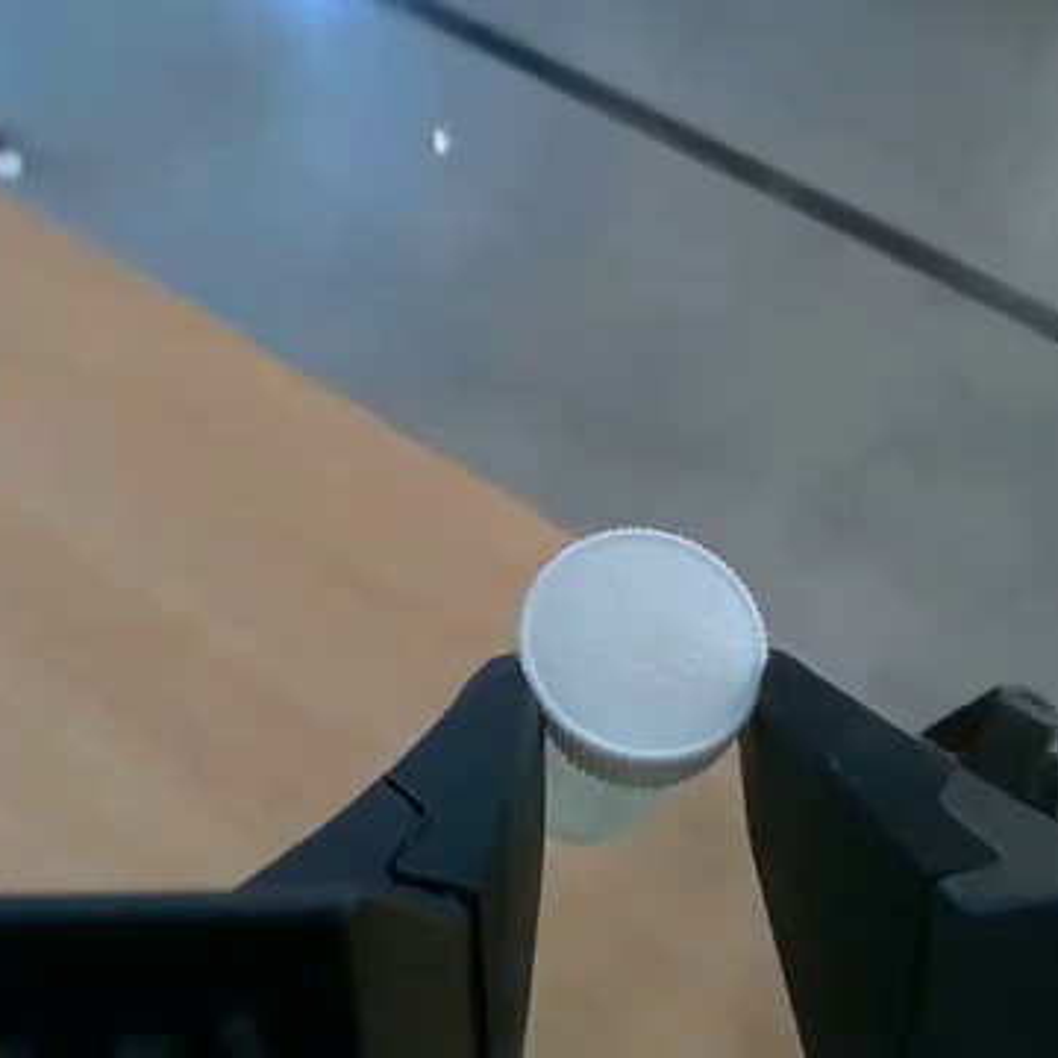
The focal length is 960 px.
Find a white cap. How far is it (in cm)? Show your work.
Pixel: (645, 648)
Edge pixels: (643, 533), (643, 786)
Apparent span = 786 - 533 = 253 px
Real span: about 2.7 cm
Distance = focal length * real span / apparent span = 960 * 2.7 / 253 = 10.2 cm
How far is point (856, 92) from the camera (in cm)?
174.5
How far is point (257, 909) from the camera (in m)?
0.035
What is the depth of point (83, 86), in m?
1.514
